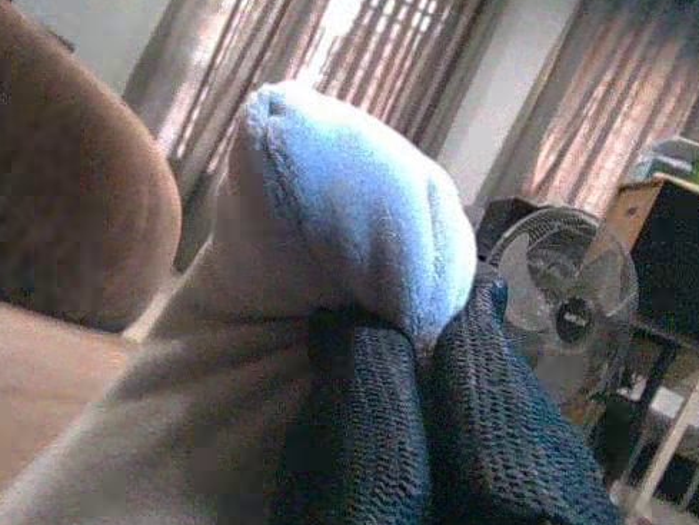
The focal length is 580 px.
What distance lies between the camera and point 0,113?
611 mm

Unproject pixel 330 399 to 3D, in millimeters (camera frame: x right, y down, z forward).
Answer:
(-2, 16, 66)

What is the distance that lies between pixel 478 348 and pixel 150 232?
0.67m

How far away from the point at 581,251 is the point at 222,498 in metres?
1.24

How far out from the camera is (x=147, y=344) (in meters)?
0.12

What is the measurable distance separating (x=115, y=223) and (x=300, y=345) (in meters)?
0.63

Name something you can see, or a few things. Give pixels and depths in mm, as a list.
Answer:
- fan (571, 315): 1194 mm

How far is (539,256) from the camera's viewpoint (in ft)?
3.89

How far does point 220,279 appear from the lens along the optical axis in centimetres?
10.0

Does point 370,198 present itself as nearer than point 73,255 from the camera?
Yes

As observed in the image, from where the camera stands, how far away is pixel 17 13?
2.118 feet

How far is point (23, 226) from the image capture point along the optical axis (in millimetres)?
624

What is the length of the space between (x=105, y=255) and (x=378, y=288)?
64.8cm

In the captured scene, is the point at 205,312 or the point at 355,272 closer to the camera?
the point at 355,272

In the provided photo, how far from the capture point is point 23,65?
625 mm

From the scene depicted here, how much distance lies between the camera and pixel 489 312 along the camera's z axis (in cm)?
8.0

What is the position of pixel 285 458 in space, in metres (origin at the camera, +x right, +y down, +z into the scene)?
(-0.007, 0.022, 0.064)

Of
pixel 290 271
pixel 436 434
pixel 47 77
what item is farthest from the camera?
pixel 47 77
